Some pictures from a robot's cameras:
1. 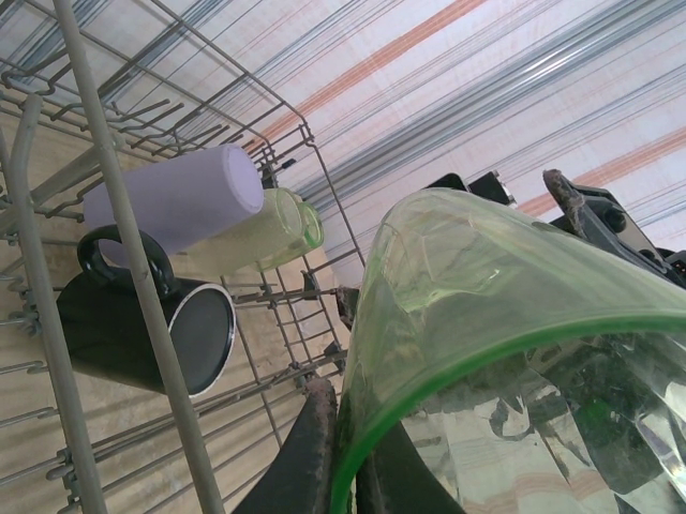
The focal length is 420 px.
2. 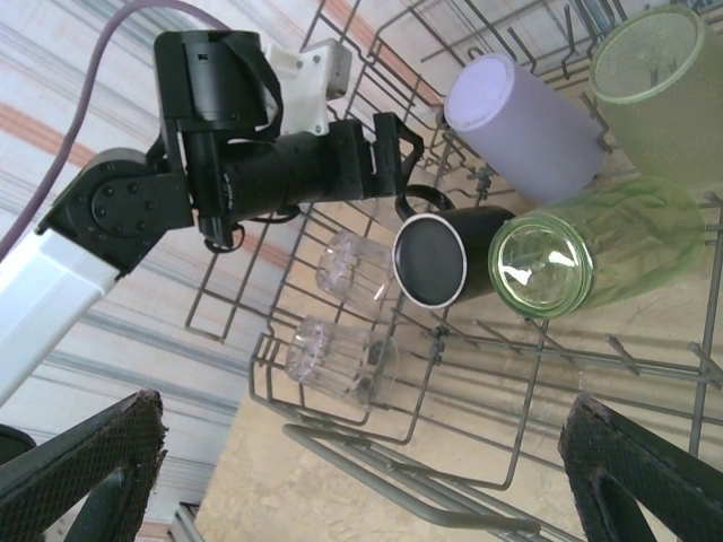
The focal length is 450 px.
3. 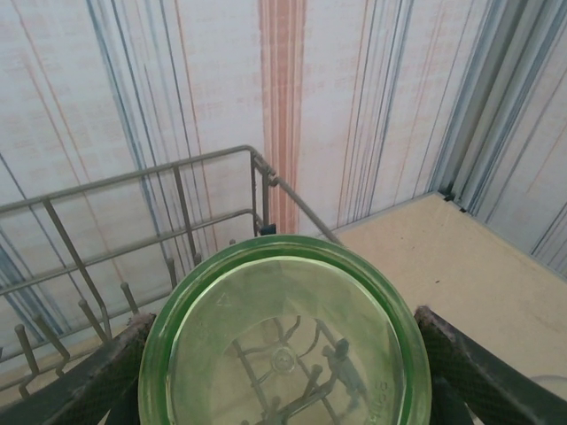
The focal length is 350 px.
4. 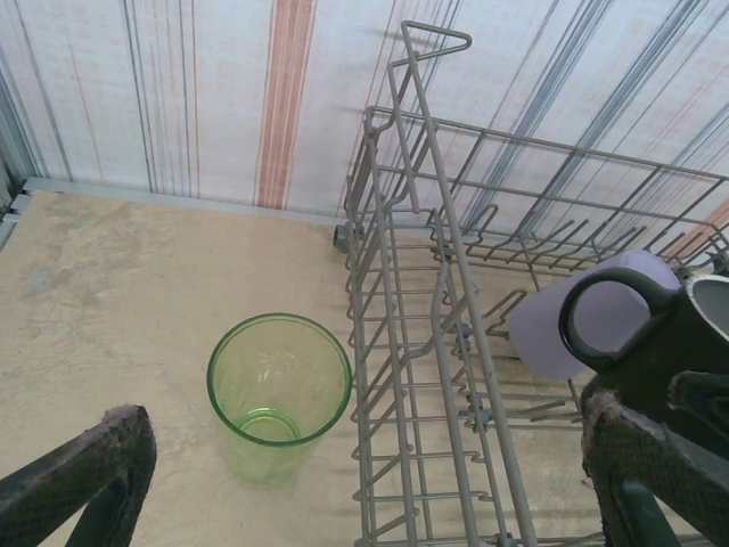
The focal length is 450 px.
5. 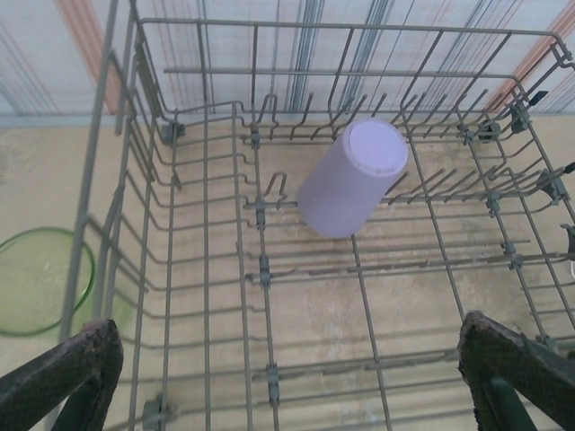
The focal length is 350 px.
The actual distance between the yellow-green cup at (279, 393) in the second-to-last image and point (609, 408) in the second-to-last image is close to 30 cm.
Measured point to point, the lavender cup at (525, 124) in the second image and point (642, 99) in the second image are 9 cm apart.
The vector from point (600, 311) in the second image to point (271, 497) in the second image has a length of 47 cm.
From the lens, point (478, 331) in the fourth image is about 18 cm away.
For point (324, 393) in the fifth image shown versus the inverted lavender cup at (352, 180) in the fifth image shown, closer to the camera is the inverted lavender cup at (352, 180) in the fifth image shown.
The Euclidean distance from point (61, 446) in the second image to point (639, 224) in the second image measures 28 cm.
